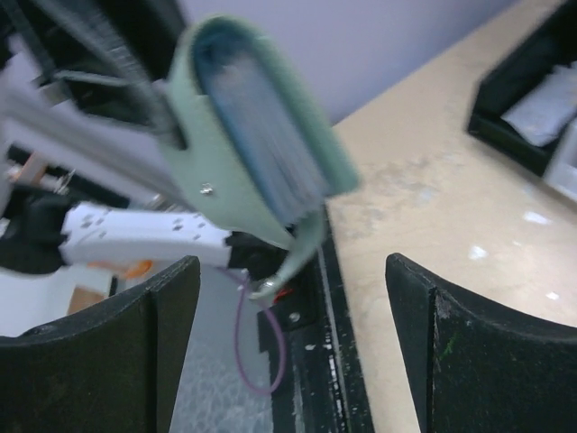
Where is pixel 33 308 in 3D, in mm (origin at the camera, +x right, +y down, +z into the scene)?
(-1723, 573, 2310)

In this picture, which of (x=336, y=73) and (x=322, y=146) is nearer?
(x=322, y=146)

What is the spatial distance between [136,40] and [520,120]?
43.0 centimetres

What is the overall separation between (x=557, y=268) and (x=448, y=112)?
10.44 inches

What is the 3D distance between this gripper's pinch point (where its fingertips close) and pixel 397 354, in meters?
0.334

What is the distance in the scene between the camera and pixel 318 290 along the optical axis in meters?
0.537

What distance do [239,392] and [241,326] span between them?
105 mm

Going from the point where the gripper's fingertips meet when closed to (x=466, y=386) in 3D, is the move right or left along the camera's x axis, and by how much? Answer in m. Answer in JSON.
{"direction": "right", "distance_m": 0.040}

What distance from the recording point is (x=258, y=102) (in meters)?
0.116

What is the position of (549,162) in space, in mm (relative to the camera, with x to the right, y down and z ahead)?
(259, -59, 356)

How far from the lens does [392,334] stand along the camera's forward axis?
0.437 m

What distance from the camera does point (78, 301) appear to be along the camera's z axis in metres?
2.568

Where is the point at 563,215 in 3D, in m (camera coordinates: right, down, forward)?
(0.284, -0.006, 0.370)

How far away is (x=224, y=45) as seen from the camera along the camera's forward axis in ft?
0.363

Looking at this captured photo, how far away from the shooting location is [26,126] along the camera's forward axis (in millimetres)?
601

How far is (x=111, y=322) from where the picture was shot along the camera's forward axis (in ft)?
0.258

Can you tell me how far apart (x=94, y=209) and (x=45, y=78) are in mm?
291

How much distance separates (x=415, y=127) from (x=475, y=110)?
122mm

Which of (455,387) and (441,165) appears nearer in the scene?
(455,387)

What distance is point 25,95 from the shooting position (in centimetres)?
58.5

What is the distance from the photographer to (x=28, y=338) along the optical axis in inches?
2.42

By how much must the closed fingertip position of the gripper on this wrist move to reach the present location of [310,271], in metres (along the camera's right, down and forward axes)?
(0.026, 0.062, 0.408)

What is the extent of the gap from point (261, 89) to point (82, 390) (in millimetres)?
95

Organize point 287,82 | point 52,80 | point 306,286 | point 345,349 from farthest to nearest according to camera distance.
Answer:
point 306,286, point 345,349, point 52,80, point 287,82

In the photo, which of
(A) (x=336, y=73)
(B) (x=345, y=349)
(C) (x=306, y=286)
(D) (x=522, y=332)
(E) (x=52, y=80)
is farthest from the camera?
(A) (x=336, y=73)

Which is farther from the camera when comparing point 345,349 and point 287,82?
point 345,349

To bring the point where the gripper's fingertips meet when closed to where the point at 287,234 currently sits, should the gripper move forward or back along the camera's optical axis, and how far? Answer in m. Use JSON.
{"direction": "back", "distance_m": 0.022}
